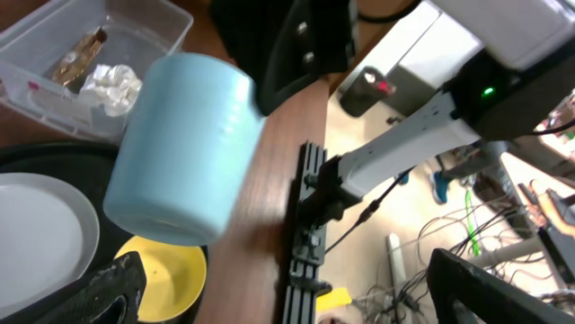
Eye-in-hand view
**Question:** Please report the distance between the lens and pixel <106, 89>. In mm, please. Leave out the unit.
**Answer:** 496

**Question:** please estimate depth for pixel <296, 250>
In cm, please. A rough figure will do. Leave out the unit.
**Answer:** 53

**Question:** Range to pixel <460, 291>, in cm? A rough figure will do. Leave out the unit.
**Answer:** 8

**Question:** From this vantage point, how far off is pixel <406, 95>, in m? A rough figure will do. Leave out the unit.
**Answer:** 2.67

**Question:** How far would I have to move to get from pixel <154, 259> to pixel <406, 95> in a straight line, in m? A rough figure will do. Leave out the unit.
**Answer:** 2.69

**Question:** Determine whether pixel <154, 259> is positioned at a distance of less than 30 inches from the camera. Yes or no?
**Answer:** Yes

